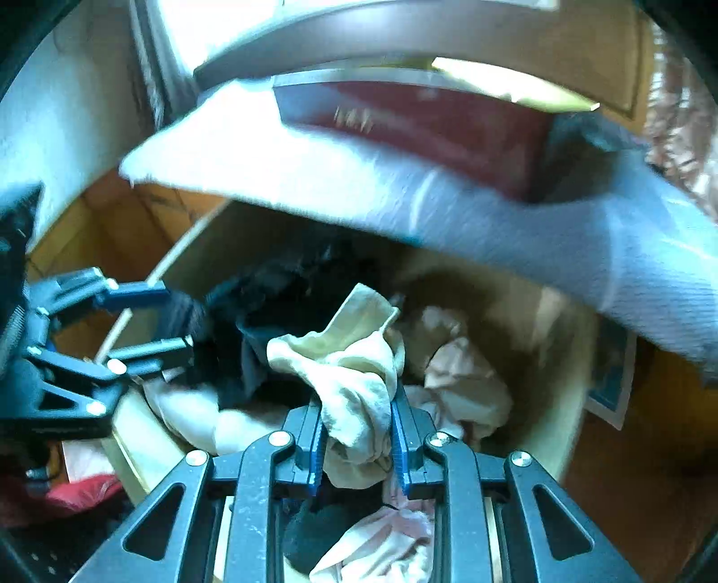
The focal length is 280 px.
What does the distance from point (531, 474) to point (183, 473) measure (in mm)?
96

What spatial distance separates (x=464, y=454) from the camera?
0.07 meters

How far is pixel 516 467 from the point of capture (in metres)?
0.06

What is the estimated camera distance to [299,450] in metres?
0.07

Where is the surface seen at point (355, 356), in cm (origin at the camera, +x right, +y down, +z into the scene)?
(-0.2, 2.0, 11.2)

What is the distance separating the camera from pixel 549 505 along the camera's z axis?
0.151ft

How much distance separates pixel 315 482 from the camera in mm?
66

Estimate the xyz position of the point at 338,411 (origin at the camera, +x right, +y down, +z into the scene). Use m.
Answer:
(-0.007, 0.036, 0.091)

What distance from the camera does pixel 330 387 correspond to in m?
0.10

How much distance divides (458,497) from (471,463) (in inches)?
0.53

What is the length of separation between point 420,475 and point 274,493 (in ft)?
0.13

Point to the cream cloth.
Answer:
(354,372)

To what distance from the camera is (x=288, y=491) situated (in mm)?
63

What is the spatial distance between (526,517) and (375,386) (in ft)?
0.23

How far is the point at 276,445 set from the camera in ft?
0.23
